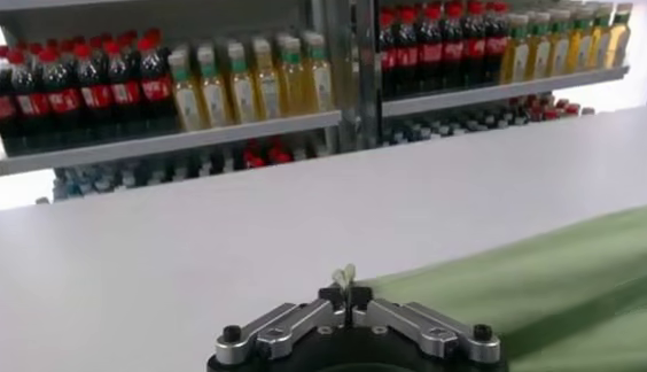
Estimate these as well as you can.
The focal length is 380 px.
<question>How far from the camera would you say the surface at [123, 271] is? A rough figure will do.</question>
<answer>Around 34 centimeters</answer>
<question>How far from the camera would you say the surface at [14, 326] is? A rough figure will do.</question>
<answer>Around 28 centimeters</answer>
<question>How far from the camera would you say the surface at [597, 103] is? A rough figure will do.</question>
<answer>Around 191 centimeters</answer>
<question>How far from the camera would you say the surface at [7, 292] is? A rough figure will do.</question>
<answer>Around 32 centimeters</answer>
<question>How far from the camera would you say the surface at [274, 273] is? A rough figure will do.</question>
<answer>Around 32 centimeters</answer>
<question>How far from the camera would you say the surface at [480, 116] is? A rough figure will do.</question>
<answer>Around 139 centimeters</answer>
